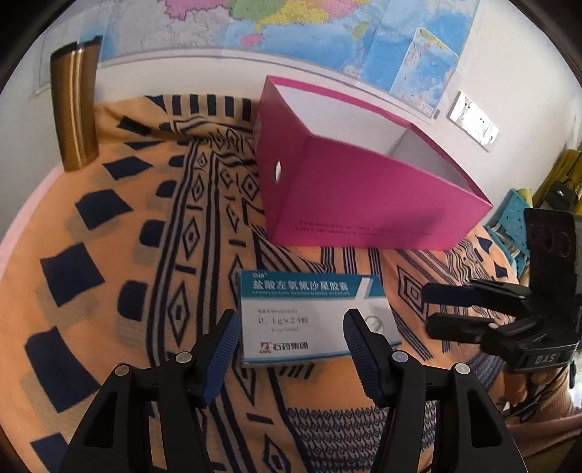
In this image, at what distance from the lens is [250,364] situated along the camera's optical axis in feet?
0.39

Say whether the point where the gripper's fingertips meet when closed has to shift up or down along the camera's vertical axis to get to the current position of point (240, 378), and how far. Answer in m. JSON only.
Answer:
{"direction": "down", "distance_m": 0.040}

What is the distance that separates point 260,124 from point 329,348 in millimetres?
272

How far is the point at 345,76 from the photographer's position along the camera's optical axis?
297 mm

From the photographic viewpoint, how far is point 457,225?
23.2cm

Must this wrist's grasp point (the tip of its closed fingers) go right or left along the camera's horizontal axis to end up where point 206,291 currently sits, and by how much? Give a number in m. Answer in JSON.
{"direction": "left", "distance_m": 0.061}

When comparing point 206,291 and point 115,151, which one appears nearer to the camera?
point 206,291

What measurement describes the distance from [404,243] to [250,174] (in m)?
0.20

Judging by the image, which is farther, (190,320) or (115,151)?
(115,151)

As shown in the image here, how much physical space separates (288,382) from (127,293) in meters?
0.13

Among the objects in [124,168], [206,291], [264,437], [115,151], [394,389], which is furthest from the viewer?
[115,151]

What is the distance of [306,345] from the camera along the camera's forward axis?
5.06 inches

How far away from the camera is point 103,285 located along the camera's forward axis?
0.12 m

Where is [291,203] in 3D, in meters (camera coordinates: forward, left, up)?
(0.162, 0.000, 0.039)

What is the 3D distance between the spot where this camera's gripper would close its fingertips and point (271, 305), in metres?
0.02

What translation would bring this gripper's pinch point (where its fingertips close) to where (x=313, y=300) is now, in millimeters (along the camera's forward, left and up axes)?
(19, -15, 5)

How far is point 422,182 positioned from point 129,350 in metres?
0.25

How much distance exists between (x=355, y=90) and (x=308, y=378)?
1.463 feet

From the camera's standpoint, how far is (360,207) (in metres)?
0.18

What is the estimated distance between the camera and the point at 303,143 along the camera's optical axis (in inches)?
4.93

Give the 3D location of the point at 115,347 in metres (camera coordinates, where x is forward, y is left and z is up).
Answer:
(0.102, 0.113, -0.058)

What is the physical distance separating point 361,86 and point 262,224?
13.47 inches

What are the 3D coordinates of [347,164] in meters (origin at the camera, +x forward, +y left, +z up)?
(0.139, -0.037, 0.062)

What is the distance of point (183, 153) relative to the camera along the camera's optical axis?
25.9cm

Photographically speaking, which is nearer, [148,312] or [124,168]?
[148,312]

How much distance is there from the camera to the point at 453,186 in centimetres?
17.0

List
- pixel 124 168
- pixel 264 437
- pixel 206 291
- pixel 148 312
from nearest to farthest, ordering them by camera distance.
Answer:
1. pixel 264 437
2. pixel 148 312
3. pixel 206 291
4. pixel 124 168
